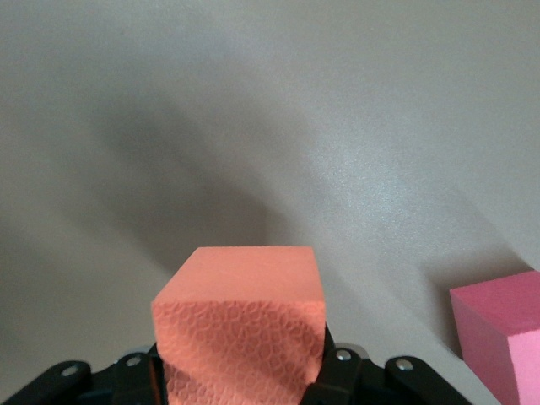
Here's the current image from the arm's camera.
**Question:** Where in the image can you see any block?
**Answer:** (503, 337)

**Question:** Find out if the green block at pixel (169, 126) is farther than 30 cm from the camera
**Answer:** There isn't a green block in this view.

